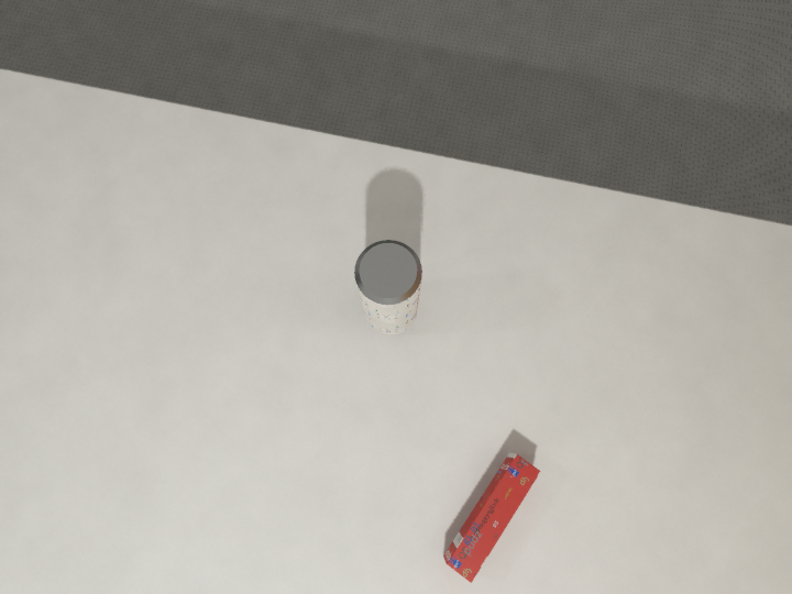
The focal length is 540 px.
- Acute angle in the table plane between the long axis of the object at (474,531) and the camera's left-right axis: 54°
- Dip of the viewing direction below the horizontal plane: 75°
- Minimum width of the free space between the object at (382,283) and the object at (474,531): 15.2 centimetres
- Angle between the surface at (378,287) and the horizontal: 0°
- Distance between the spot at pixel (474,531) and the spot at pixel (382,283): 23.1 centimetres
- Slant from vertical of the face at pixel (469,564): 90°
